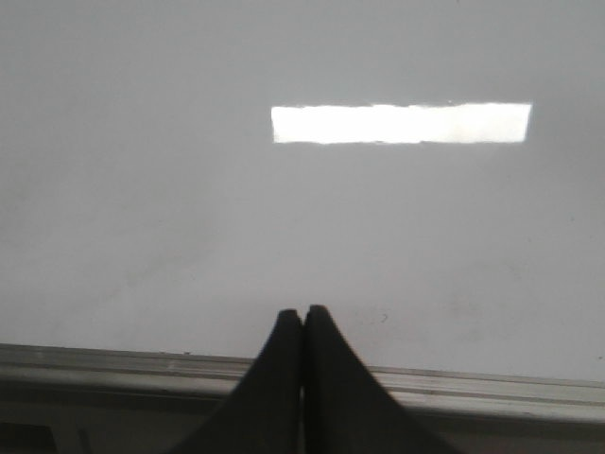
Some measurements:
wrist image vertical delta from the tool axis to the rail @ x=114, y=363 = 3.7 in down
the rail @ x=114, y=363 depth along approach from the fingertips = 4.4 in
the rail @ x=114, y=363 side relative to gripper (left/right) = left
